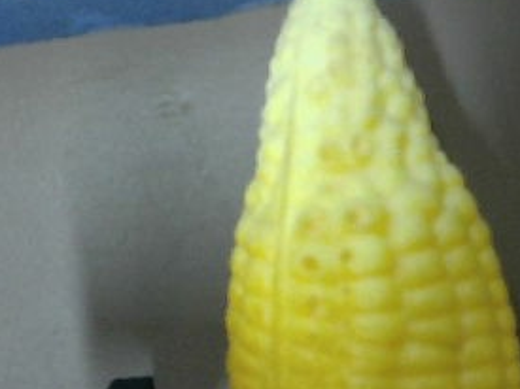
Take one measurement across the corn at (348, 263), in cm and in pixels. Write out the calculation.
True span: about 3.9 cm
Edges: (231, 268), (494, 259)
Span in pixels = sqrt((494 - 231)^2 + (268 - 259)^2) = 263 px
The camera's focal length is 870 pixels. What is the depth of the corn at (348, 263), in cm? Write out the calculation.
Depth = focal length * true span / span in pixels = 870 * 3.9 / 263 = 12.9 cm
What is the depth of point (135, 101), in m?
0.158
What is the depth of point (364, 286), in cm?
11.9
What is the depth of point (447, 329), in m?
0.121
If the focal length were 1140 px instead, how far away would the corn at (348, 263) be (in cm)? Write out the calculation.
Depth = focal length * true span / span in pixels = 1140 * 3.9 / 263 = 16.9 cm
